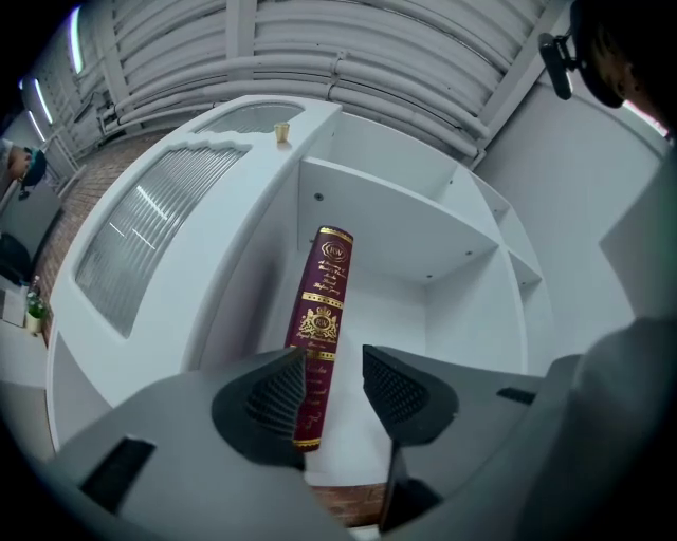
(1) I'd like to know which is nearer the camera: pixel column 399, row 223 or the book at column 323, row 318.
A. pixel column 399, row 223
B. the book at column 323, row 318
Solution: B. the book at column 323, row 318
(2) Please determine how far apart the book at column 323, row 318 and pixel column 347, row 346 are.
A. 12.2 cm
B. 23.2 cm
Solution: B. 23.2 cm
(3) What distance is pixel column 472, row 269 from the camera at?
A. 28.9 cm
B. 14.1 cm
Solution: A. 28.9 cm
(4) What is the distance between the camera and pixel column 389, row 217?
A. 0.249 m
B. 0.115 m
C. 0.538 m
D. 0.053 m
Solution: A. 0.249 m
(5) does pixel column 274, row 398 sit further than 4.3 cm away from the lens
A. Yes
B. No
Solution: A. Yes
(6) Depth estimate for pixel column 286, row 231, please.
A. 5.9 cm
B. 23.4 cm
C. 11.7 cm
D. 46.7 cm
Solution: B. 23.4 cm
